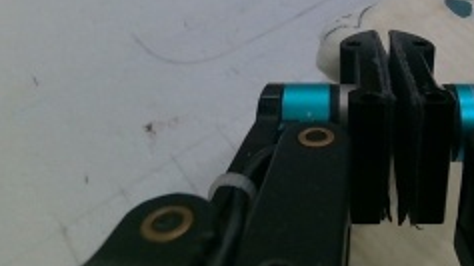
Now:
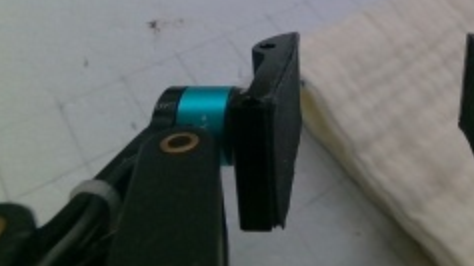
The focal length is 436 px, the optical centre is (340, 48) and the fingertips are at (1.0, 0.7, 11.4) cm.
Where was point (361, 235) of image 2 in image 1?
out of view
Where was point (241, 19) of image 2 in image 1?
[233, 108]
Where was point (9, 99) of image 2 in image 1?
[15, 228]
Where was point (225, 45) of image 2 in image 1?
[219, 140]
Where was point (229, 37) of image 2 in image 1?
[222, 130]
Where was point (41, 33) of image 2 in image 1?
[42, 151]
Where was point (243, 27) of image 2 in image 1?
[236, 117]
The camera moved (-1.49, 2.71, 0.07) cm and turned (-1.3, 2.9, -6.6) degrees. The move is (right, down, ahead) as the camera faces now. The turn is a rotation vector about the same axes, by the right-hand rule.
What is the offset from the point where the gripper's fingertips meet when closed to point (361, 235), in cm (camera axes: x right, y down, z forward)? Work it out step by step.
In image 1: out of view, so can't triangulate
Depth ≈ 12.9 cm
Right of the camera = (x − centre x) × depth / focal length = (361 − 340) × 12.9 / 436 = 0.6 cm
Down from the camera = (y − centre y) × depth / focal length = (235 − 48) × 12.9 / 436 = 5.5 cm
Offset = (right, down, depth) − fingertips = (0.6, 5.5, 12.9) − (1.0, 0.7, 11.4) = (-0.4, 4.8, 1.5) cm
Between the fingers? no
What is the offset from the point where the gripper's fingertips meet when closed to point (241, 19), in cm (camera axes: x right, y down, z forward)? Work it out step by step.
In image 1: (233, 108)
Lens distortion: small
With the camera's turn undone = (233, 108) rotated by (1.3, -2.9, 6.6) degrees = (204, 85)
Parallax in y = 85 − 19 = 66 px
Pixels from centre = 85 − 48 = 37 px
Depth = (focal length × move down − pixels from centre × move ahead) / parallax = (436 × 2.71 − 37 × 0.07) / 66 = (1181.56 − 2.59) / 66 = 1178.97 / 66 = 17.9 cm
Right of the camera = (x − centre x) × depth / focal length = (241 − 340) × 17.9 / 436 = -4.1 cm
Down from the camera = (y − centre y) × depth / focal length = (19 − 48) × 17.9 / 436 = -1.2 cm
Offset = (right, down, depth) − fingertips = (-4.1, -1.2, 17.9) − (1.0, 0.7, 11.4) = (-5.1, -1.9, 6.5) cm
Between the fingers? no
